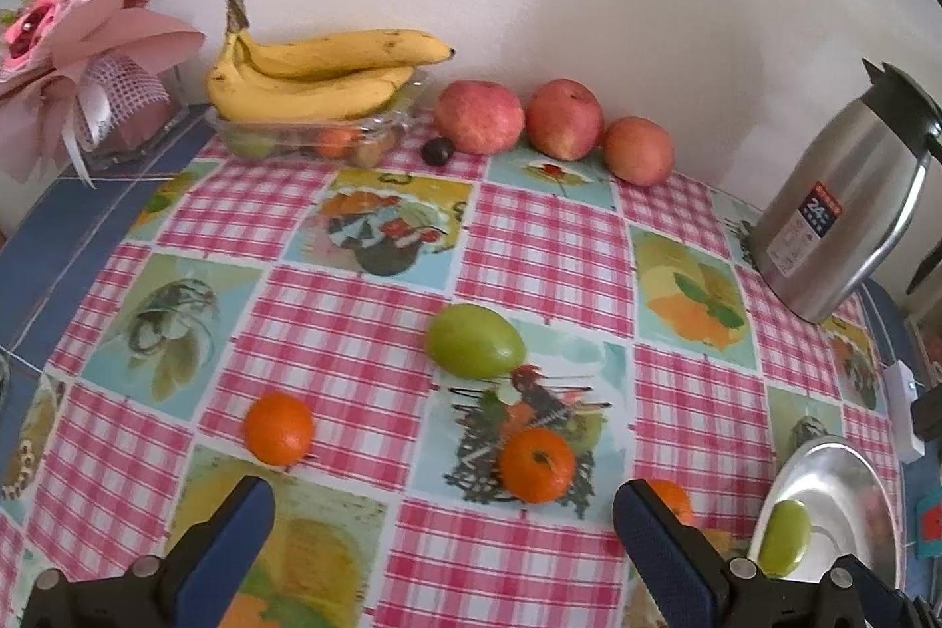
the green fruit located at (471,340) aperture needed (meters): 0.05
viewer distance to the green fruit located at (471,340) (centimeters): 20
